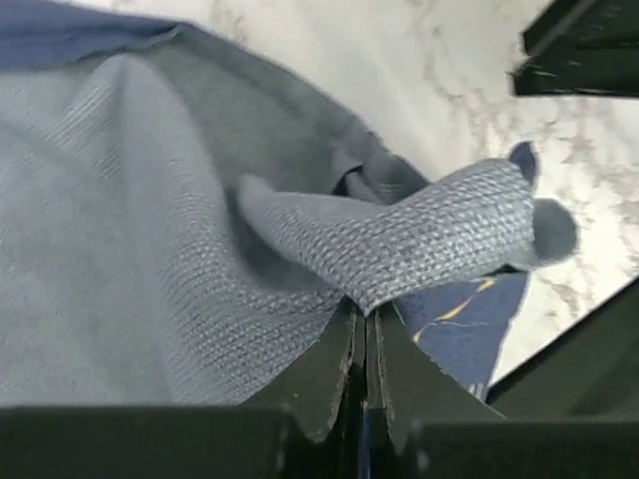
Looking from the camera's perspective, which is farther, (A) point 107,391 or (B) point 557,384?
(B) point 557,384

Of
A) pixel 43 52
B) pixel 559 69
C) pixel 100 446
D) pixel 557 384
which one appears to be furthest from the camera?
pixel 557 384

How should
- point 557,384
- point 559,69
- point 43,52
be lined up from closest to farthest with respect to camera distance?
point 559,69 → point 43,52 → point 557,384

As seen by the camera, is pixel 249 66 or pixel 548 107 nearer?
pixel 249 66

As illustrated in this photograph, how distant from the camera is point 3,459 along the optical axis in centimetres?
3.4

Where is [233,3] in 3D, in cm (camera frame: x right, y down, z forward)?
(-5.9, -16.5, 40.5)

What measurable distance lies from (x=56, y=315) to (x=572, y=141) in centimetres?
39.6

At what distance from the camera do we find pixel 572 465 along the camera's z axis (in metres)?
0.030

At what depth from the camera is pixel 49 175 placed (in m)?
0.367

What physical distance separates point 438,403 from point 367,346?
0.095 ft

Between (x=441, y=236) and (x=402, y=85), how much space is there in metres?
0.313

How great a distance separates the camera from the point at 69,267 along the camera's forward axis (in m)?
0.363

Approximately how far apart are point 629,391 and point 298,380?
1.428ft

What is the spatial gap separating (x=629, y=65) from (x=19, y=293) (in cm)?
35.6

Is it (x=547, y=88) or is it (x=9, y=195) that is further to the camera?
(x=9, y=195)

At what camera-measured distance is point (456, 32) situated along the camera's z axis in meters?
0.441

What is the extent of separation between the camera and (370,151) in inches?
14.76

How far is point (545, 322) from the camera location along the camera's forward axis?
428 millimetres

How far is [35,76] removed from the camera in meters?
0.359

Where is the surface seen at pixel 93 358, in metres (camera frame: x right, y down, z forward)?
(-0.136, 0.072, 0.359)

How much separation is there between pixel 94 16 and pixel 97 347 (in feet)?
0.674

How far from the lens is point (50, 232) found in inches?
14.29

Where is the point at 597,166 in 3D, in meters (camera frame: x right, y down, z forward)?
(0.230, -0.061, 0.454)
